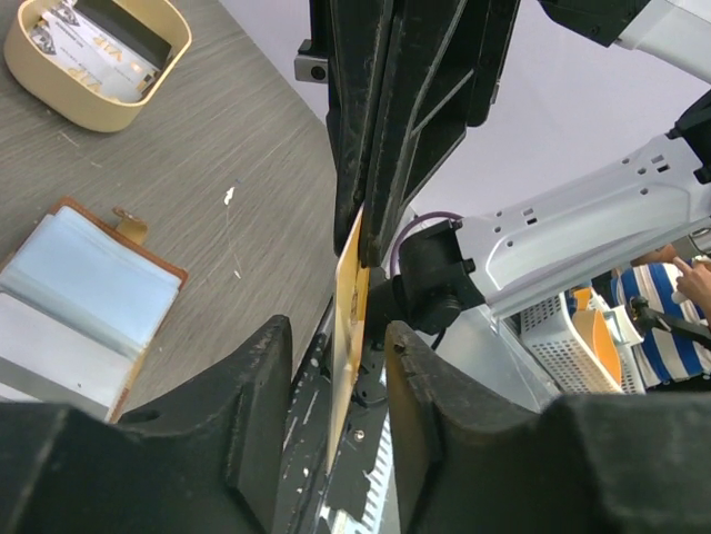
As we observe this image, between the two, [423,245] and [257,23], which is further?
[257,23]

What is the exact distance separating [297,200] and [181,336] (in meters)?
0.25

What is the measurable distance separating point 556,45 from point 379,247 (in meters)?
0.61

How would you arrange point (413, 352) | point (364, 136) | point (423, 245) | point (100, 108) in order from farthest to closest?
point (423, 245) > point (100, 108) > point (364, 136) > point (413, 352)

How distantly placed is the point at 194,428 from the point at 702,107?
453 mm

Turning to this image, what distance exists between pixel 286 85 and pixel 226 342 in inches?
16.81

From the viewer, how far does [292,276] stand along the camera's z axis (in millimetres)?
490

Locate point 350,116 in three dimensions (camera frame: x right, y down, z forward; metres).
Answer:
(-0.001, -0.041, 0.131)

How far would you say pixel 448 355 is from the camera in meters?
0.65

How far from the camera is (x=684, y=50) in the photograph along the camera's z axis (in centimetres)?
26.7

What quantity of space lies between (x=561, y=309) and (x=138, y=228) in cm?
69.3

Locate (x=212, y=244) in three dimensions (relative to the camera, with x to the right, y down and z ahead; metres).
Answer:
(-0.128, -0.020, 0.428)

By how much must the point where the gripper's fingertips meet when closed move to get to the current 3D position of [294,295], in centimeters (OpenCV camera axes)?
(-5.5, 1.0, 33.1)

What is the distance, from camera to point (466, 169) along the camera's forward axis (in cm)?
74.4

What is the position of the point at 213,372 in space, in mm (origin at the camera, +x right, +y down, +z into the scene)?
(-29, 21, 97)

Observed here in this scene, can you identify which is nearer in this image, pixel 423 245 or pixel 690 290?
pixel 423 245

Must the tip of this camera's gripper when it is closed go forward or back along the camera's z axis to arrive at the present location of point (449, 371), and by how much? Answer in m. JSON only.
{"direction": "back", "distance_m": 0.051}

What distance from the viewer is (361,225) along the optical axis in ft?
0.44

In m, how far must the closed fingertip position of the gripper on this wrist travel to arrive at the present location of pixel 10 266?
0.24

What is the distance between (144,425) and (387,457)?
43.2cm

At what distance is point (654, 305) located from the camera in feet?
4.57

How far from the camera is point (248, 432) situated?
8.4 cm

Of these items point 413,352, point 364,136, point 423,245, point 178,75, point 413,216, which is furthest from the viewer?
point 413,216

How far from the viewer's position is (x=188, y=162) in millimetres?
454

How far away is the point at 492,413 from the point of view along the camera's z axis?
73 millimetres

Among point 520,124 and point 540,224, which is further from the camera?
point 520,124

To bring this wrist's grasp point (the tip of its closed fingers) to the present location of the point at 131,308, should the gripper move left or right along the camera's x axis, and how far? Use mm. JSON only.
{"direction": "left", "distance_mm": 147}
